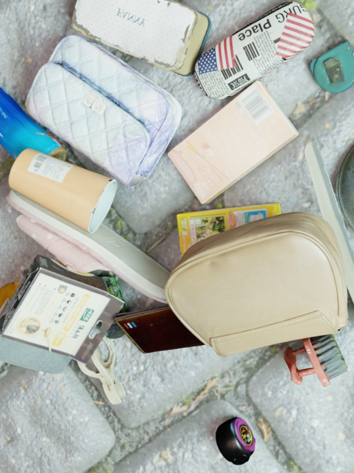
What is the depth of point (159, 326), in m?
0.816
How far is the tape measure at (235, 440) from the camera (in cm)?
82.8
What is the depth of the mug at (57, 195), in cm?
78.9
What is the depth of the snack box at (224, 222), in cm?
80.3
